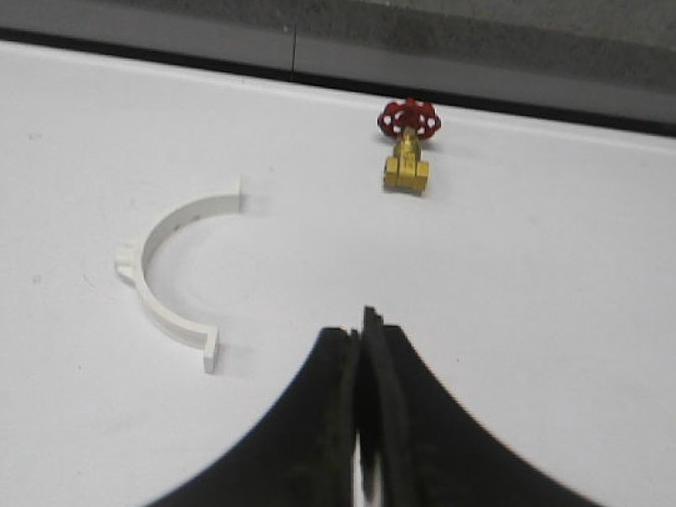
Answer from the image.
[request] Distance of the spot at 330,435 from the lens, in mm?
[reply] ~82 millimetres
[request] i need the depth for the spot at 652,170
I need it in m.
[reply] ~0.536 metres
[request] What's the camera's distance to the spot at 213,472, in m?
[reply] ~0.072 metres
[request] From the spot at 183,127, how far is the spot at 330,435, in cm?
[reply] ~46.2 centimetres
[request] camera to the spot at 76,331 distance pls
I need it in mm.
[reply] ~385 millimetres
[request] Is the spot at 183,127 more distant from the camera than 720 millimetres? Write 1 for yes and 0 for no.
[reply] 0
